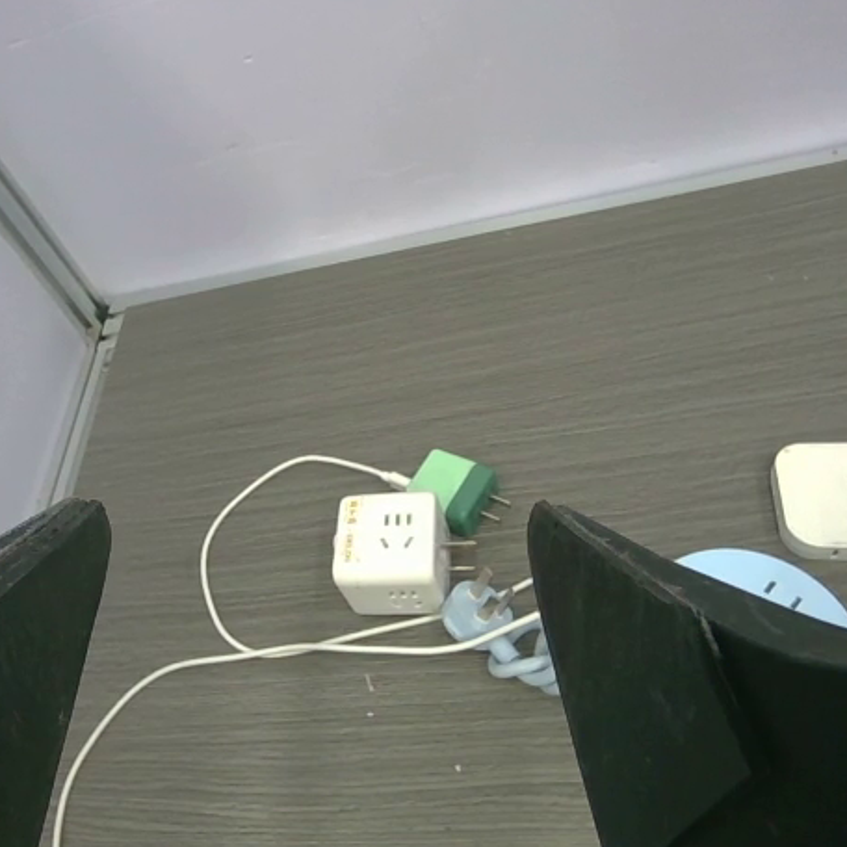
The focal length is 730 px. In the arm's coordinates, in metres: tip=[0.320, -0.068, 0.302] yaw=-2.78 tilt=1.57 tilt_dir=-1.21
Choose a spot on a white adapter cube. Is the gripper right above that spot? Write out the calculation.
White adapter cube: pixel (392, 563)
Where the gripper would land: (483, 813)
Gap right in the picture ≈ -0.026 m
Gap up in the picture ≈ 0.112 m
Picture right, in the arm's axes = (cos(yaw), sin(yaw)) = (cos(-2.78), sin(-2.78)) = (-0.935, -0.354)
Picture up, in the arm's axes = (-sin(yaw), cos(yaw)) = (0.354, -0.935)
Move = gap right · picture right + gap up · picture up = -0.026 · (-0.935, -0.354) + 0.112 · (0.354, -0.935) = (0.064, -0.096) m
Target = tip + move = (0.320, -0.068) + (0.064, -0.096) = (0.384, -0.164) m
Length of the move = √(0.064² + (-0.096)²) = 0.115 m
Lined up (within 0.02 m)? 0.115 ≥ 0.02, so no
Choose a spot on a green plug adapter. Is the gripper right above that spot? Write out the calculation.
Green plug adapter: pixel (463, 482)
Where the gripper would land: (483, 813)
Gap right in the picture ≈ 0.016 m (as if seen from straight overhead; perspective puts the point's pixel left of the landing spot)
Gap up in the picture ≈ 0.176 m
Picture right, in the arm's axes = (cos(yaw), sin(yaw)) = (cos(-2.78), sin(-2.78)) = (-0.935, -0.354)
Picture up, in the arm's axes = (-sin(yaw), cos(yaw)) = (0.354, -0.935)
Move = gap right · picture right + gap up · picture up = 0.016 · (-0.935, -0.354) + 0.176 · (0.354, -0.935) = (0.047, -0.170) m
Target = tip + move = (0.320, -0.068) + (0.047, -0.170) = (0.367, -0.238) m
Length of the move = √(0.047² + (-0.170)²) = 0.176 m
Lined up (within 0.02 m)? 0.176 ≥ 0.02, so no
